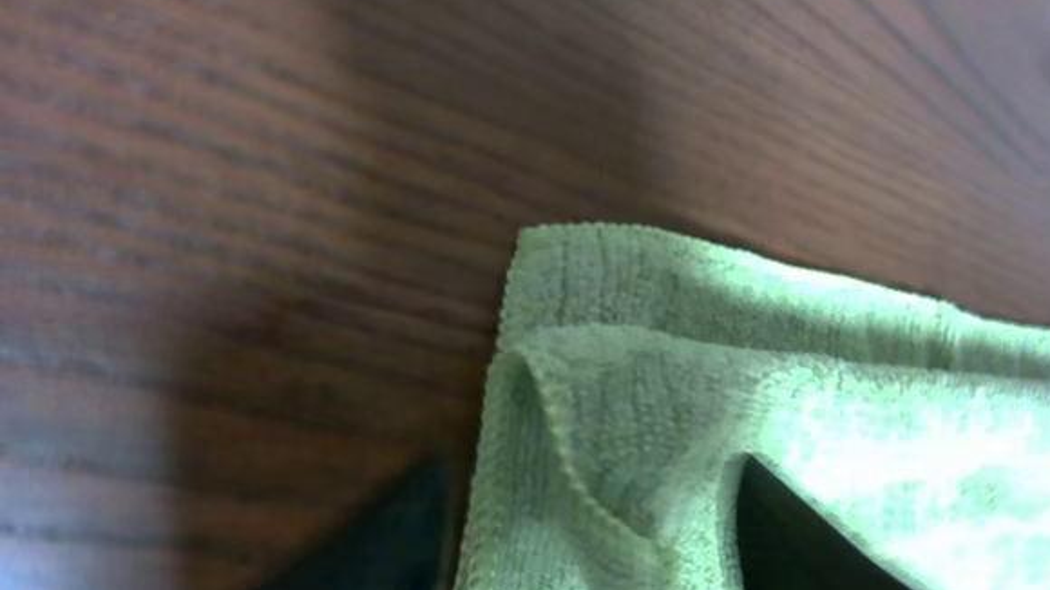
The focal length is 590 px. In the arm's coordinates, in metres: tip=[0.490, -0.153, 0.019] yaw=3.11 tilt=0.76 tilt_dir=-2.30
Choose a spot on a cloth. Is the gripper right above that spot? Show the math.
Cloth: at (947, 424)
Going straight down, the gripper lands at: (558, 474)
Gap right in the picture: about 0.111 m
Gap up in the picture: about 0.002 m
Picture right, in the arm's axes = (cos(yaw), sin(yaw)) = (cos(3.11), sin(3.11)) = (-1.000, 0.032)
Picture up, in the arm's axes = (-sin(yaw), cos(yaw)) = (-0.032, -1.000)
Move = gap right * picture right + gap up * picture up = 0.111 * (-1.000, 0.032) + 0.002 * (-0.032, -1.000) = (-0.111, 0.002) m
Target = tip + move = (0.490, -0.153) + (-0.111, 0.002) = (0.379, -0.151) m
Distance to move = sqrt((-0.111)^2 + 0.002^2) = 0.111 m
Lined up (within 0.02 m)? 0.111 >= 0.02, so no
